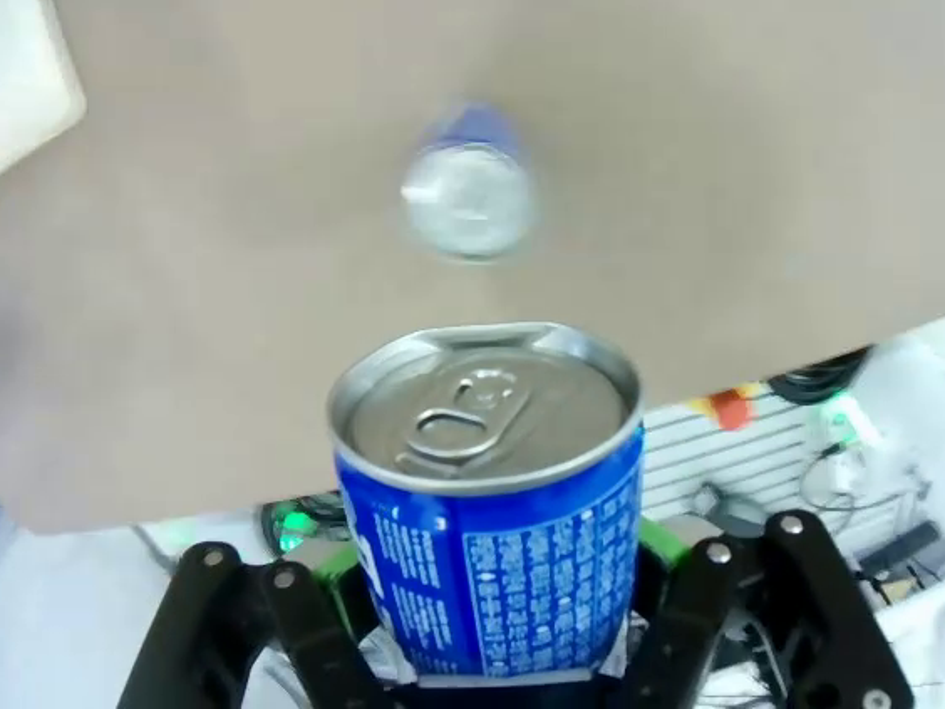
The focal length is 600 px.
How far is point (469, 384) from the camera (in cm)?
9.5
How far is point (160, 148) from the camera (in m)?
0.33
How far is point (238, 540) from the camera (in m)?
0.62
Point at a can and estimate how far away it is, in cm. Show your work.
Location: (490, 441)
Endpoints: (347, 511), (639, 491)
Apparent size = √((639 − 347)² + (511 − 491)²) = 293 px
True size ≈ 4.5 cm
Distance from the camera = focal length × true size / apparent size = 600 × 4.5 / 293 = 9.2 cm
